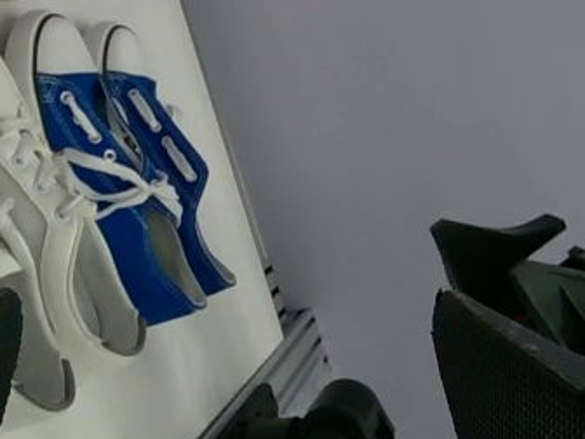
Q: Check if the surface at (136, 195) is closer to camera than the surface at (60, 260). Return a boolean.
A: False
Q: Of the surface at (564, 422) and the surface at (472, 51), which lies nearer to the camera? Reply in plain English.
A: The surface at (564, 422), I think.
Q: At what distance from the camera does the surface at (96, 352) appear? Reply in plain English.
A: Maybe 0.385 meters.
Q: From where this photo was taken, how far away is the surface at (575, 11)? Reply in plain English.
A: Estimated at 0.774 meters.
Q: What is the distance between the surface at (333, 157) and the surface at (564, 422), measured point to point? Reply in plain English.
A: Around 0.814 meters, point to point.
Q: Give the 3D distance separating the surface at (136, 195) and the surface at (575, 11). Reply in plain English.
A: It's about 0.555 meters.
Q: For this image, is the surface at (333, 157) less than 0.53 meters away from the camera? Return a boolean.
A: False
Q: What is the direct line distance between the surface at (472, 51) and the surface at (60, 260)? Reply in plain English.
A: That's roughly 0.600 meters.
